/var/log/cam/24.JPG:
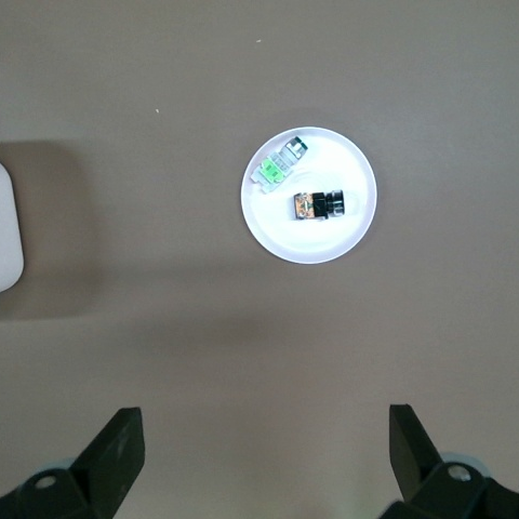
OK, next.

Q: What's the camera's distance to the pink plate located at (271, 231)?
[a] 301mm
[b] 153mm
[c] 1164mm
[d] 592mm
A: d
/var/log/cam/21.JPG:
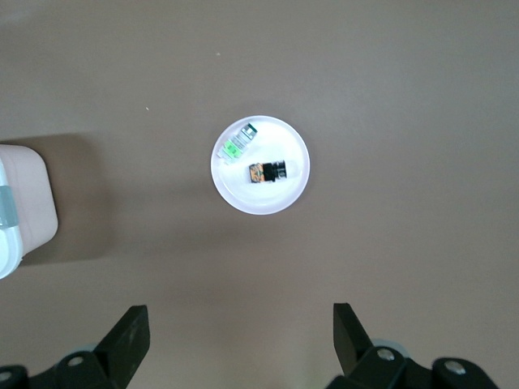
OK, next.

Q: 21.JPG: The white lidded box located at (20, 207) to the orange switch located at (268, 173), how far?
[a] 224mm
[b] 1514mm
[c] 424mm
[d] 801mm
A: c
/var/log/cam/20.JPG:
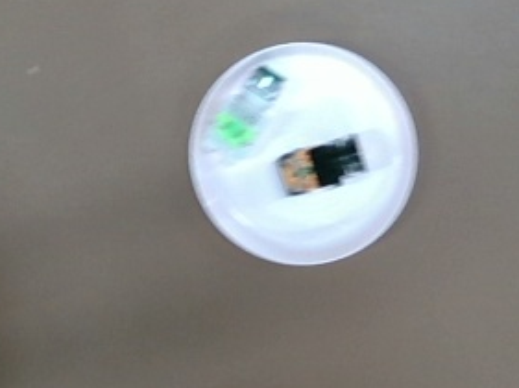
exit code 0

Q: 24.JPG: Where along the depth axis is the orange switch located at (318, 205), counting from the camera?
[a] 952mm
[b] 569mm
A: b
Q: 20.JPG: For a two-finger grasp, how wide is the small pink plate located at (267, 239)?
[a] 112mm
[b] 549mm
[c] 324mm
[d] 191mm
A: d
